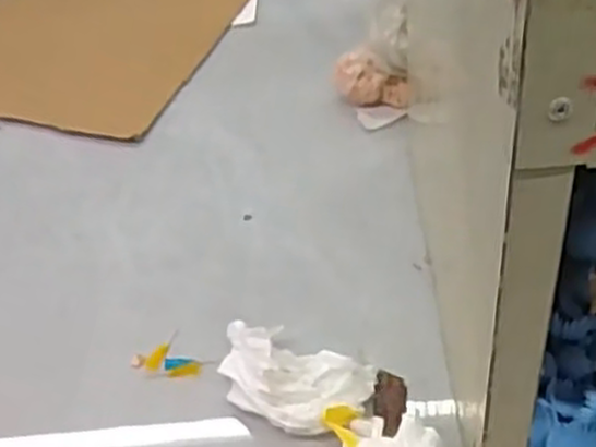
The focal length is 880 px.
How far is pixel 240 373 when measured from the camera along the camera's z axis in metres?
0.468

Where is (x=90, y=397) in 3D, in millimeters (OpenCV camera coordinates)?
(-112, 94, 483)

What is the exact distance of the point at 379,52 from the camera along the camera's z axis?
2.090 ft

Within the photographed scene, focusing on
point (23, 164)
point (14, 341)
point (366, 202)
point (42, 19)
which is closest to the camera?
point (14, 341)

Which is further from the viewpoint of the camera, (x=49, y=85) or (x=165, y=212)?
(x=49, y=85)

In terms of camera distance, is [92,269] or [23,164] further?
[23,164]

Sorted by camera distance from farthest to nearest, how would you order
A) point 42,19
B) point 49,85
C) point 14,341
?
1. point 42,19
2. point 49,85
3. point 14,341

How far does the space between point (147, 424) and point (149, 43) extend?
1.271 feet

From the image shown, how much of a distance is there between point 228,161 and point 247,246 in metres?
0.091

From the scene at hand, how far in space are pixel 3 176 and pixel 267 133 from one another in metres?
0.191

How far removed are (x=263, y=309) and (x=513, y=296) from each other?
227 millimetres

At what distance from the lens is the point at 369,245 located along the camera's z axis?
0.552 metres

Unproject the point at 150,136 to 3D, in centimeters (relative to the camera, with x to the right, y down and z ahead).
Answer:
(-11.0, -6.4, 65.5)

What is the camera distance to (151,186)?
2.004ft

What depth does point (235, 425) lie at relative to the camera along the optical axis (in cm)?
45.9

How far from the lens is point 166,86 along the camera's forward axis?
703mm

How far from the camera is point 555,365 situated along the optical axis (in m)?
0.440

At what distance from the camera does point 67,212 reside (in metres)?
0.600

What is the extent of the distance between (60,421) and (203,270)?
12.6 centimetres

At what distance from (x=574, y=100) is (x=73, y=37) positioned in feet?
1.958

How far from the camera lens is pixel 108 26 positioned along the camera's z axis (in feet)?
2.549

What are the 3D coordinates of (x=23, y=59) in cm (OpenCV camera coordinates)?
(-23.1, -13.9, 74.8)

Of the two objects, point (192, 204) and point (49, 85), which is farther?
point (49, 85)
